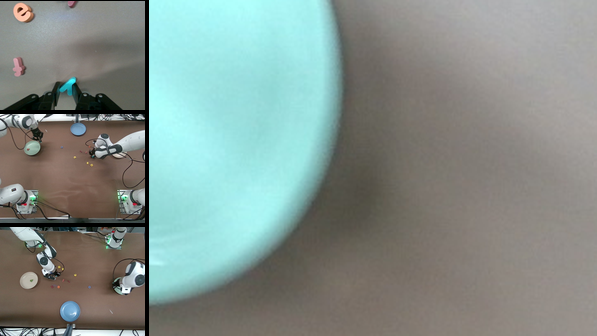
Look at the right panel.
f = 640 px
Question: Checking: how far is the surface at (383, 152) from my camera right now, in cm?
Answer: roughly 26.8 centimetres

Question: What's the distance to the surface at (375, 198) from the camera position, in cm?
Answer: roughly 27.4 centimetres

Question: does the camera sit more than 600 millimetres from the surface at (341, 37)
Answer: no

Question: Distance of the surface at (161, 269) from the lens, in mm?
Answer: roughly 268 millimetres

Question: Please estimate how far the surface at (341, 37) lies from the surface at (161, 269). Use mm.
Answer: roughly 124 millimetres

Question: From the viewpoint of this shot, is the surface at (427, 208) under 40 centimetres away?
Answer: yes

